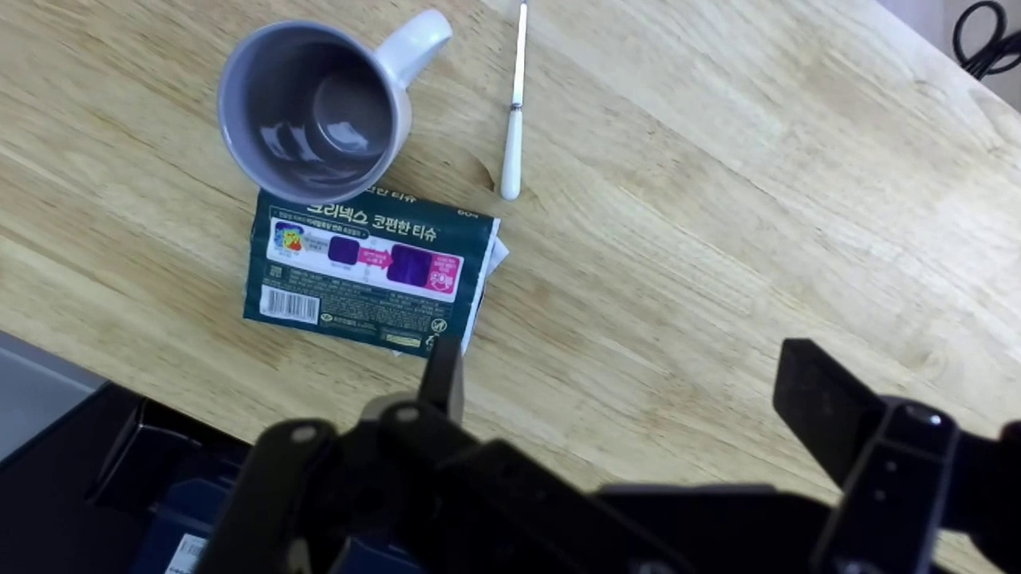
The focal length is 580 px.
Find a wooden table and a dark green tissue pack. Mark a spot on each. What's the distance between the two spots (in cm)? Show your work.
Wooden table: pixel (637, 199), depth ≈ 42.5 cm
Dark green tissue pack: pixel (362, 271), depth ≈ 39.9 cm
Gap in the image plane ≈ 20.0 cm
Depth gap = 42.5 - 39.9 = 2.6 cm
Straight-line distance = sqrt(gap in the image plane^2 + depth gap^2) = sqrt(20.0^2 + 2.6^2) = 20.2 cm
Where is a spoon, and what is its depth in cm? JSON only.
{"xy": [513, 151], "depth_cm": 40.5}
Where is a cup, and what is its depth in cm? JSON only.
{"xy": [312, 112], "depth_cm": 38.5}
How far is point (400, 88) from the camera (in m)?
0.310
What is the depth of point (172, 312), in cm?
43.6
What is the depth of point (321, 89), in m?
0.381
